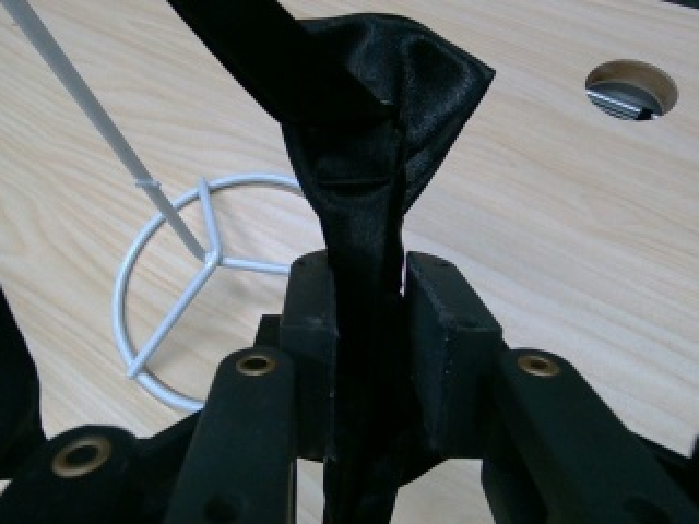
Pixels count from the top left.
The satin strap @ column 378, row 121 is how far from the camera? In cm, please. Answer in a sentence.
Seen from the camera, the satin strap @ column 378, row 121 lies at a depth of 8.5 cm.
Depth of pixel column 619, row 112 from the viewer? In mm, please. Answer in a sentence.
The camera sees pixel column 619, row 112 at a depth of 286 mm.
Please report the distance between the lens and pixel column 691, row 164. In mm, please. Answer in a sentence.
In this image, the depth of pixel column 691, row 164 is roughly 260 mm.
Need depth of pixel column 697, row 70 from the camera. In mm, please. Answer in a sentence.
Pixel column 697, row 70 is at a depth of 288 mm.
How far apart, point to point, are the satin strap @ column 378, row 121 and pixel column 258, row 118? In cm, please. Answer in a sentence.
Between the satin strap @ column 378, row 121 and pixel column 258, row 118, the distance is 23.6 cm.
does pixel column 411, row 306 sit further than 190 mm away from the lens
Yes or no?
No.
